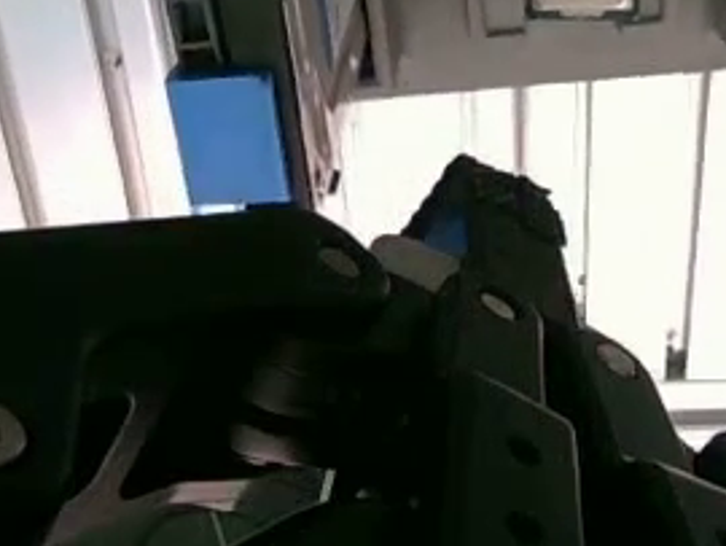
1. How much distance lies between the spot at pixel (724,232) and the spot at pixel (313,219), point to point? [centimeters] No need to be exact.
approx. 30 cm
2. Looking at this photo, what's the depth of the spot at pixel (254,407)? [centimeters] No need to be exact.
approx. 11 cm
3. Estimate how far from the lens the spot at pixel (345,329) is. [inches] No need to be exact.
approx. 4 in
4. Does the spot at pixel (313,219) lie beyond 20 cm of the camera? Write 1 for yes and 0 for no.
0
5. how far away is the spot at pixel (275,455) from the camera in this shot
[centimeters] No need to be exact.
approx. 11 cm
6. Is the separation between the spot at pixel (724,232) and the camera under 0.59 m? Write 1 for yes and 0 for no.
1
